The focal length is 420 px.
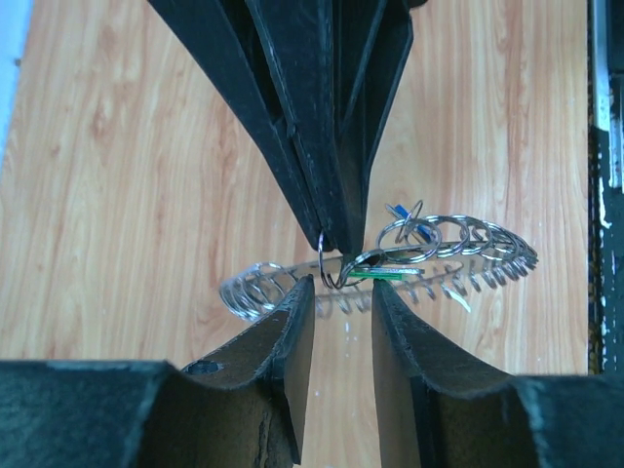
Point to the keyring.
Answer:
(472, 241)

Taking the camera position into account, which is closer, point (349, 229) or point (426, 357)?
point (426, 357)

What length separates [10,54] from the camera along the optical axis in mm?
628

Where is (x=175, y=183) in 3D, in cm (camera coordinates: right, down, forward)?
(-15.5, -5.8, 50.0)

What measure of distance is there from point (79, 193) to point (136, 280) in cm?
14.4

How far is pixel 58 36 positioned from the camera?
604 mm

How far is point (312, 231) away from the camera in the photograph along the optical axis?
0.13 meters

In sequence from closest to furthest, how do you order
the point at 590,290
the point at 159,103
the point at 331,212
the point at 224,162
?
the point at 331,212 → the point at 590,290 → the point at 224,162 → the point at 159,103

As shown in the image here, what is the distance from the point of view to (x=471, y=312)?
1.221 ft

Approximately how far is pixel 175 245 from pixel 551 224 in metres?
0.39

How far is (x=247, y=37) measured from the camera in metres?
0.10

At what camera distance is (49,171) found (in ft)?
1.86

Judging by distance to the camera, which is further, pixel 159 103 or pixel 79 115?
pixel 79 115

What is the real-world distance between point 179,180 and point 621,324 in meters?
0.47

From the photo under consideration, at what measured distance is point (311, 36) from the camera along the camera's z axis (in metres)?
0.09

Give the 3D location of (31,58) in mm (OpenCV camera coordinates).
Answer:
(-387, -243, 615)

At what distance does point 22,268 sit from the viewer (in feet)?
1.82

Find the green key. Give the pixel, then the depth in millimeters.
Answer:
(385, 275), 145 millimeters

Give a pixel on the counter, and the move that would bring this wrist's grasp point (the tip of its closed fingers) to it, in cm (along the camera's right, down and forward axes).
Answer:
(121, 195), offset (-23.8, -6.5, 37.5)

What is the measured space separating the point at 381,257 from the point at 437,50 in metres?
0.35
